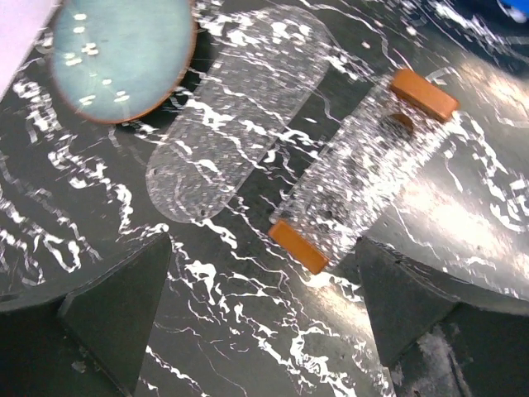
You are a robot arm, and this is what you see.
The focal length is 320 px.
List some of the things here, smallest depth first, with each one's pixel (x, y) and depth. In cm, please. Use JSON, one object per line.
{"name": "clear plastic tray with orange ends", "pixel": [375, 150], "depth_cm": 28.7}
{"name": "light blue round plate", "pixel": [112, 61], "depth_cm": 42.7}

